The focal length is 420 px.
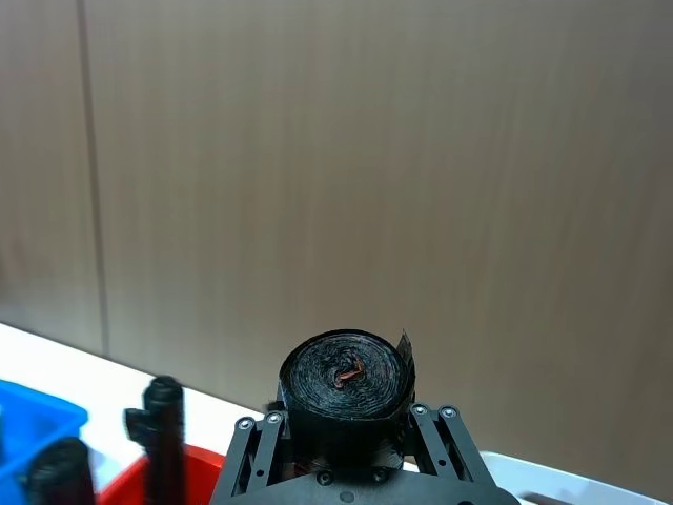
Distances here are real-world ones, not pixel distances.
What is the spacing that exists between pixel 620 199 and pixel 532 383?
210 mm

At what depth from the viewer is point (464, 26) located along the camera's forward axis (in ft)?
1.296

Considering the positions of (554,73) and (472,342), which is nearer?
(554,73)

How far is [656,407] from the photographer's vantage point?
0.411 m

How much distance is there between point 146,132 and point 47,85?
7.29 inches

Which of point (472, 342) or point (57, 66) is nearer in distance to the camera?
point (472, 342)

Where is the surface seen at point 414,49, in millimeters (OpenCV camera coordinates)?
(81, -205, 416)

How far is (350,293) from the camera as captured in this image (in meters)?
0.504

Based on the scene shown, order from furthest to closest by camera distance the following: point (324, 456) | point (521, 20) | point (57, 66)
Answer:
1. point (57, 66)
2. point (521, 20)
3. point (324, 456)

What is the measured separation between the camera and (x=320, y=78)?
0.458 meters

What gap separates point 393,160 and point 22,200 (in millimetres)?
618

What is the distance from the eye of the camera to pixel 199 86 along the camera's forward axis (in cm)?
51.6

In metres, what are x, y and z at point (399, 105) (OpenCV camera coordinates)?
(0.068, -0.155, 0.435)

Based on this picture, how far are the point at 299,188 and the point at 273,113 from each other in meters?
0.093

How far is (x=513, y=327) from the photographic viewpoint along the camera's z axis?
443 millimetres

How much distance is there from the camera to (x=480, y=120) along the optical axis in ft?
1.343

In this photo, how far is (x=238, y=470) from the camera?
118 millimetres

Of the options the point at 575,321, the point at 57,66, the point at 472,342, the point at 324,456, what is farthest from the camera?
the point at 57,66

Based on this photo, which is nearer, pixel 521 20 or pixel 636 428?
pixel 521 20

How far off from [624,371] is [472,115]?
0.300 m

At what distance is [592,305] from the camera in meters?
0.410

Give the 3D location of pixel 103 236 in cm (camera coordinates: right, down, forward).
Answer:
(-35.4, -2.6, 63.0)

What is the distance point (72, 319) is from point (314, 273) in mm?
469
